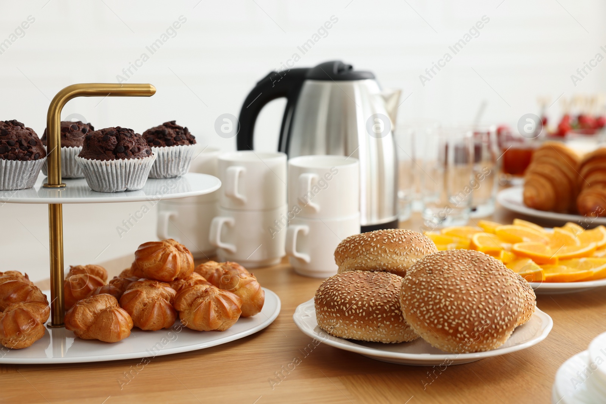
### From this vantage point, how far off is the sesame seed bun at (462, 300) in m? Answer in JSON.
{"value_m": 0.661}

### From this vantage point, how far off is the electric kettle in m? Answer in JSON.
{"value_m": 1.018}

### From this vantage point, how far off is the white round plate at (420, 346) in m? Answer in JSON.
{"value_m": 0.703}

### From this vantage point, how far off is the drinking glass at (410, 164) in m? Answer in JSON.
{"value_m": 1.240}

